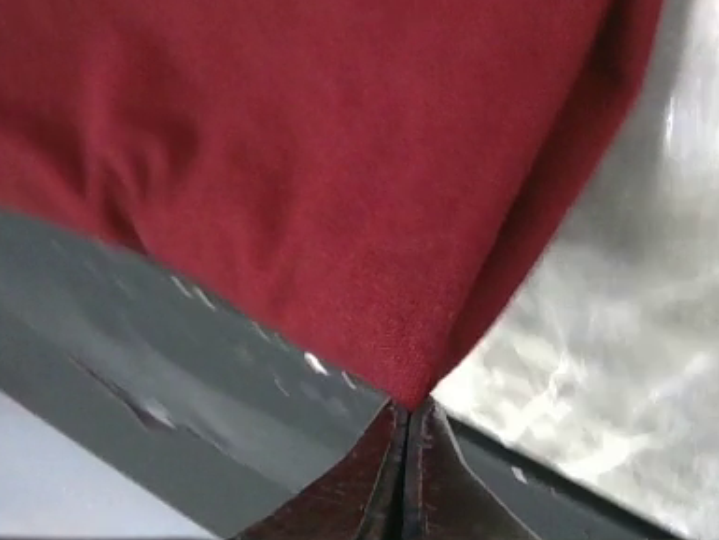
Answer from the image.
Question: the depth at the cloth at (256, 86), in centimeters? Roughly is fine.
Answer: About 21 cm

Question: How far off is point (581, 354) from whoever took this picture, in centimeters? Roughly is fine.
Answer: About 19 cm

Question: Which sits closer to the camera, point (471, 404) or point (376, 107), in this frame?
Answer: Point (376, 107)

